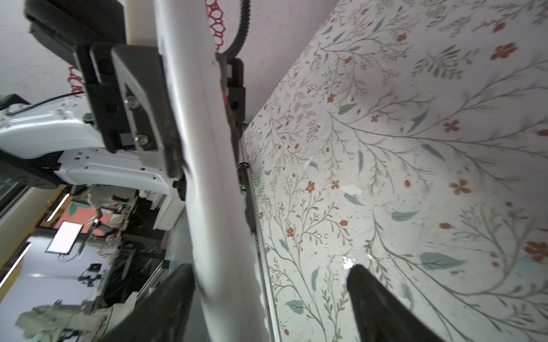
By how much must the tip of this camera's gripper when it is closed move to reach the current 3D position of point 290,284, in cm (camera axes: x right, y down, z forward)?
(2.8, 11.1, 18.4)

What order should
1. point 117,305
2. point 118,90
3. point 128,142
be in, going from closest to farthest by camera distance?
point 118,90 < point 128,142 < point 117,305

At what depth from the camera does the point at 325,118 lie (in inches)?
13.82

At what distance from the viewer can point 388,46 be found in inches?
11.82

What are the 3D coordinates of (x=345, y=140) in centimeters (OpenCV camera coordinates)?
(11.4, -3.7, 29.8)

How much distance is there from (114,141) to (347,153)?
0.270m

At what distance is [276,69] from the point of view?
60.8cm

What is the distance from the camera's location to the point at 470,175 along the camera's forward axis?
174mm

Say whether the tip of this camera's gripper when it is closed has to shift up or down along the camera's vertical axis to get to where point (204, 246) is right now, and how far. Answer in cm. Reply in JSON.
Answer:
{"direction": "up", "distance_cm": 2.2}

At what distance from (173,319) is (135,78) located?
98 mm

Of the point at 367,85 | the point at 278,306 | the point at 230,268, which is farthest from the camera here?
the point at 367,85

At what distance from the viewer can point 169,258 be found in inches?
28.89

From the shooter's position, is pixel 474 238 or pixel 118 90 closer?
pixel 118 90

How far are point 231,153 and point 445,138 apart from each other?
0.234 m

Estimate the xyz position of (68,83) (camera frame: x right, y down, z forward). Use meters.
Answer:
(-0.551, -0.209, 0.520)

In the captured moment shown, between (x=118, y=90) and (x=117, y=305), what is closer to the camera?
(x=118, y=90)

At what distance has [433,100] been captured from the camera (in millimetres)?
221

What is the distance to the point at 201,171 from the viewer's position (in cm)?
6.8

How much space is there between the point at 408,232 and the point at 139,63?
25.2cm

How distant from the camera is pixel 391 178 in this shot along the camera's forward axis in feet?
0.740

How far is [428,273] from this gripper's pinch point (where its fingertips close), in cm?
16.6

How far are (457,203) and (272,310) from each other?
264 mm

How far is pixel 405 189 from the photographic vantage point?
21.0 cm

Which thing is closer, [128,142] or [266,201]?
[128,142]

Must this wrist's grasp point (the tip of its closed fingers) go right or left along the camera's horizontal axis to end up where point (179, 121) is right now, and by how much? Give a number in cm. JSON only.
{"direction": "left", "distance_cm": 3.2}

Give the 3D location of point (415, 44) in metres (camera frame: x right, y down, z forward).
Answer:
(0.200, -0.158, 0.266)

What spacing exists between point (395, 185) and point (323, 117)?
0.178 metres
